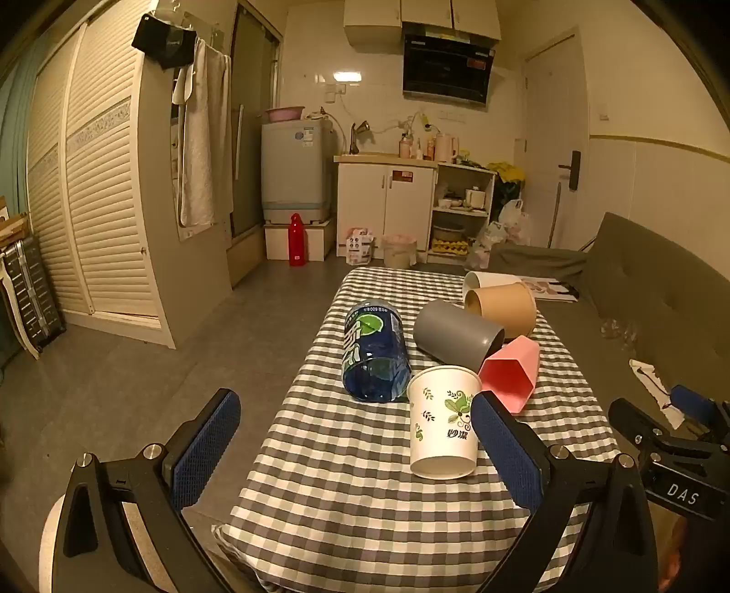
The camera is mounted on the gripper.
How far from the camera would you say point 398,135 is?
Answer: Around 2.0 m.
From where this photo was taken, how far away is point 401,414?
Answer: Around 0.3 m.
Which one is less deep in the scene, point 126,315 or point 427,121?
Answer: Point 126,315.
Camera distance of point 120,337?
Answer: Around 1.1 m.
Please tell me the depth of point 403,261 as seen from the camera.
Answer: Around 1.8 m.
